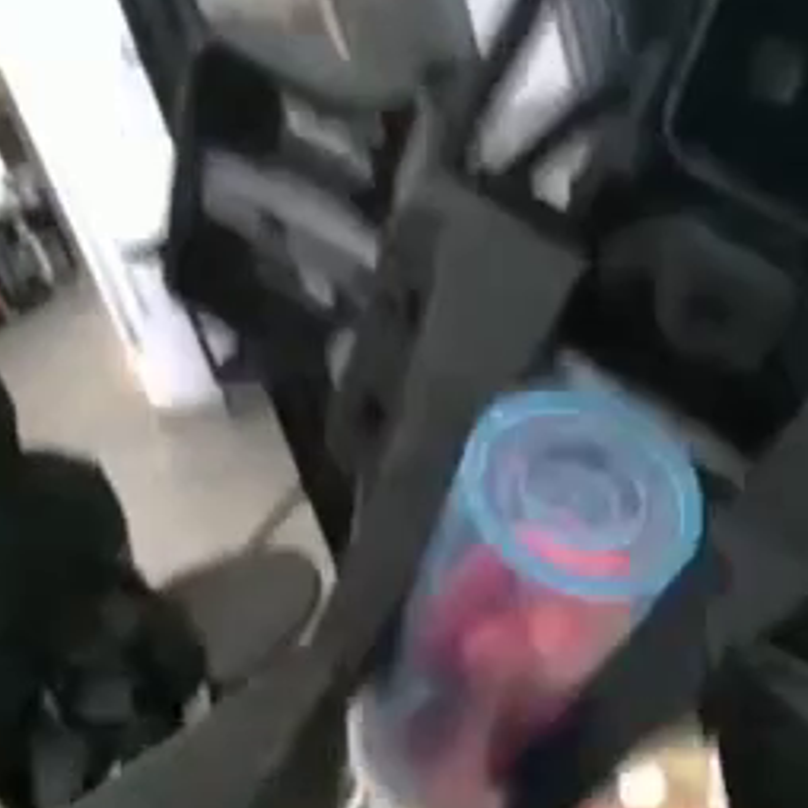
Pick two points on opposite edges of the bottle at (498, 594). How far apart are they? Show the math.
Physical span ≈ 2.1 cm
Edges: (420, 562), (620, 644)
Span in pixels = √((620 - 420)² + (644 - 562)²) = 216 px
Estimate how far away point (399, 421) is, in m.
0.137
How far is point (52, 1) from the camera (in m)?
3.939
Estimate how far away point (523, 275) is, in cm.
14.2
